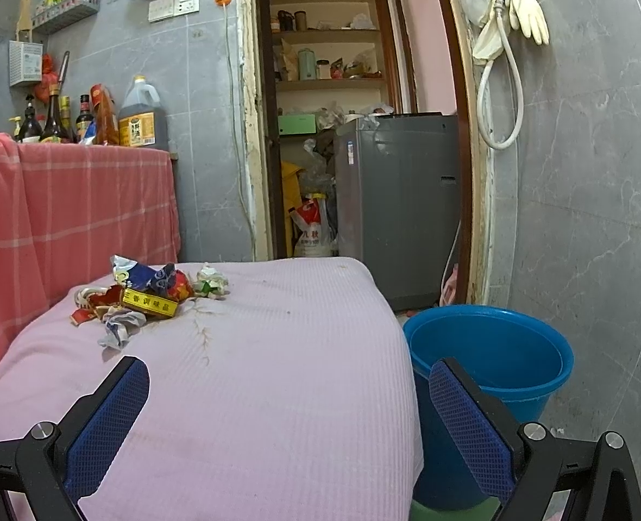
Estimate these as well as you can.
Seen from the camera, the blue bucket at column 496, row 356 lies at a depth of 52.2 centimetres.
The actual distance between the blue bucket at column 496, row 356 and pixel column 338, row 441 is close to 45.7 centimetres.
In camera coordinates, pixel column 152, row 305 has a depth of 31.0 centimetres.
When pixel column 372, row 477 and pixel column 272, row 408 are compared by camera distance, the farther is pixel column 272, row 408.
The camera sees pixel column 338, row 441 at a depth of 18.6 centimetres.
